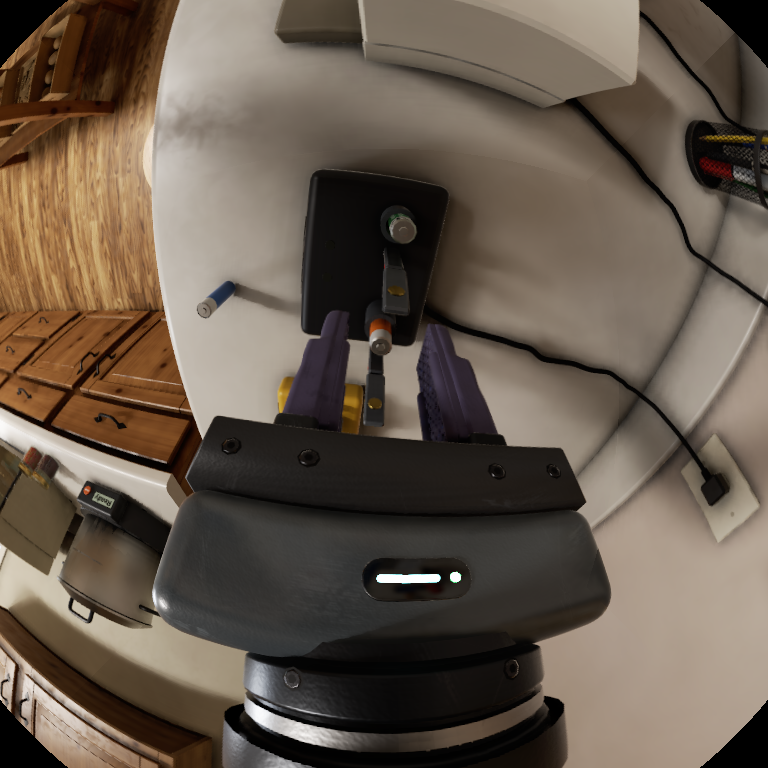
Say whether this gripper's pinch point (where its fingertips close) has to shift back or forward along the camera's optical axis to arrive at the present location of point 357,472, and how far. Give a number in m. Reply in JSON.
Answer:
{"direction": "back", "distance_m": 0.092}

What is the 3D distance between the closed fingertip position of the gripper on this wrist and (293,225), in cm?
13.7

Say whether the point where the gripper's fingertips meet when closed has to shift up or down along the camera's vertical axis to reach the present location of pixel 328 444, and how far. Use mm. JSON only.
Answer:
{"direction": "down", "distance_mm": 35}

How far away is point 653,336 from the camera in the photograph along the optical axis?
0.266 m

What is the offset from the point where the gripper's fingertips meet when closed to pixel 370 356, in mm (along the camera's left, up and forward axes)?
(10, -3, 55)

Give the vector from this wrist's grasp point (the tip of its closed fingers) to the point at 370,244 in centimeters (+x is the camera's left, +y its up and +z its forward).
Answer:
(1.0, 7.2, 3.6)

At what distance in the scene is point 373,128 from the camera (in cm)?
16.1

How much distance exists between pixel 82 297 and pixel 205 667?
191.3cm

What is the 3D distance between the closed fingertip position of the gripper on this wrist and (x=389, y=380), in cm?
15.4

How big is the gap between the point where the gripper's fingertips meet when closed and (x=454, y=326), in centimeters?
12.8

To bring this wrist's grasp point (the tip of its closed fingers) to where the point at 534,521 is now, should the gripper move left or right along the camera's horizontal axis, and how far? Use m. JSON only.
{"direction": "right", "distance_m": 0.032}

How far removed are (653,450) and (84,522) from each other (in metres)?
1.196

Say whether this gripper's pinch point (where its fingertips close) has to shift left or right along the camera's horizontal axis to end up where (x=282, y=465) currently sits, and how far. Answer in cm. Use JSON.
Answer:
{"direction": "left", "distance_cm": 2.1}

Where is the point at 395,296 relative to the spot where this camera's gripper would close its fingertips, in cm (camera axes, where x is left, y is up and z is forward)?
(-0.5, 1.7, -2.2)

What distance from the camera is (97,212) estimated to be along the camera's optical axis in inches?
31.25

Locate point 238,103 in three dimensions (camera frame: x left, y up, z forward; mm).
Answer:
(111, 213, 136)

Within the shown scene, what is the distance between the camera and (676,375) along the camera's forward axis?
0.261m

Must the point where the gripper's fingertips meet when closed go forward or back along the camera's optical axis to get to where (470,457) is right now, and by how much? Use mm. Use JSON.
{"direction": "back", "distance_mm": 84}

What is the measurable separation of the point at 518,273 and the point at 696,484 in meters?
0.349

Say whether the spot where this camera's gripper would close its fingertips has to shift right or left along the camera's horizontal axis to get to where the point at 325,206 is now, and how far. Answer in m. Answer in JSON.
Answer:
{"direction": "left", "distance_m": 0.039}
